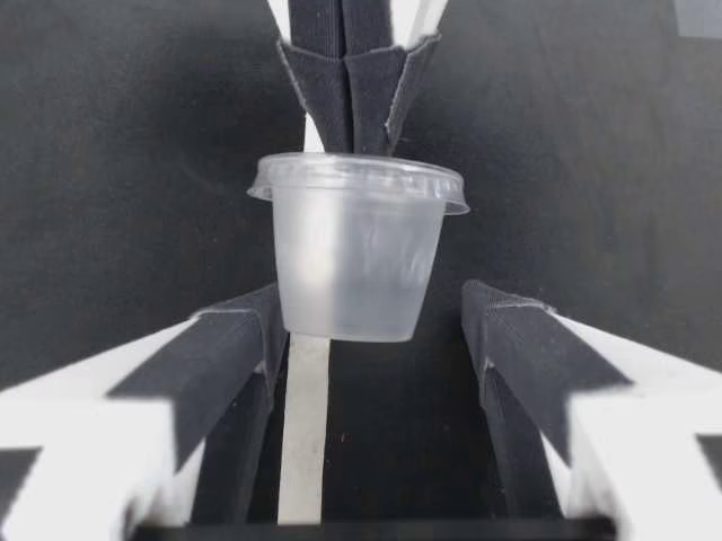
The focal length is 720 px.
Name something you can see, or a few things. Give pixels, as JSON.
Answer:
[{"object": "cup", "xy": [355, 254]}]

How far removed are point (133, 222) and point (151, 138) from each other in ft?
0.075

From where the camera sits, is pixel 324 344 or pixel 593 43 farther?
pixel 593 43

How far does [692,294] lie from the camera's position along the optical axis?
173 millimetres

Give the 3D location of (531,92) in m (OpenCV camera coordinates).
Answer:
(0.039, -0.046, 0.189)

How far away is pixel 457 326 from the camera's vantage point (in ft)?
0.546

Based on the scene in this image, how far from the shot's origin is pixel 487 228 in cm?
17.5

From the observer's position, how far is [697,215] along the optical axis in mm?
180

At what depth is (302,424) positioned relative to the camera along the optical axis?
0.514 ft

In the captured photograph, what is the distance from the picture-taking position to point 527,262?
0.568 ft

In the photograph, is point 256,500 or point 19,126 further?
point 19,126

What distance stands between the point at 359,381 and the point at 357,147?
55mm

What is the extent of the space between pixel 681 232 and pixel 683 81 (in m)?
0.044

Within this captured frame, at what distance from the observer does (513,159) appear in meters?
0.182

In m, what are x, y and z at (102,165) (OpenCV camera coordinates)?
(-0.068, -0.025, 0.174)

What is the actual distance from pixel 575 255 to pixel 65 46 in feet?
0.457

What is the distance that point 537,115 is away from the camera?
18.7cm
